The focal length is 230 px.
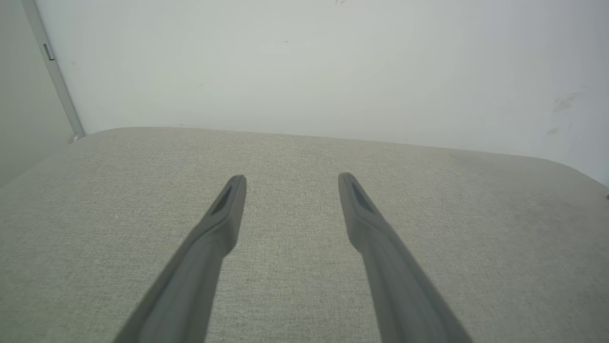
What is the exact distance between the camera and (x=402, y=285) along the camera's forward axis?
5.9 centimetres

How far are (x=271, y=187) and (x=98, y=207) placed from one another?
0.199 meters

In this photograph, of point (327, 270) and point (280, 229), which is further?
point (280, 229)

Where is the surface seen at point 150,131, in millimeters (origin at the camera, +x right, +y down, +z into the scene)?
(-298, -63, 450)

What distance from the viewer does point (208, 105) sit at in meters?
0.621

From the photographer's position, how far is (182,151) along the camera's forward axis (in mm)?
377

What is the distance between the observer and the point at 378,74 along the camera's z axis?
589 mm

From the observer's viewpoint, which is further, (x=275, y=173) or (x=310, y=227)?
(x=275, y=173)

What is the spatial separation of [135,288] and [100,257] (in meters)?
0.055

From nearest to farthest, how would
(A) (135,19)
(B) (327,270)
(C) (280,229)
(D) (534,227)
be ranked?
1. (B) (327,270)
2. (C) (280,229)
3. (D) (534,227)
4. (A) (135,19)

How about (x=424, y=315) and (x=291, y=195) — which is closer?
(x=424, y=315)

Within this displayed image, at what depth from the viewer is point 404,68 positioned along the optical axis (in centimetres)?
58.4

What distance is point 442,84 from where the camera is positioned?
0.609 meters

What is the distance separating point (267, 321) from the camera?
18.1 centimetres

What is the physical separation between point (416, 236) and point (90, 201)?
0.379 m

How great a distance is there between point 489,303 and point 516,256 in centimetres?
8.5

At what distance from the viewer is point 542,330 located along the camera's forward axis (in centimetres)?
19.3

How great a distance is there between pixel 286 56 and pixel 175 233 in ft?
1.541

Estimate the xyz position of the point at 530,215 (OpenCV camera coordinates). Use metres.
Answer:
(0.323, 0.073, 0.316)

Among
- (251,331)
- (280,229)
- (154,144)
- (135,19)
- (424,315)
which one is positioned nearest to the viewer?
(424,315)

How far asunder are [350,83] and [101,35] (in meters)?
0.603

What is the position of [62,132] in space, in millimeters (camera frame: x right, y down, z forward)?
(-629, -83, 582)

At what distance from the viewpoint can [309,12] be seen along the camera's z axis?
0.512 metres
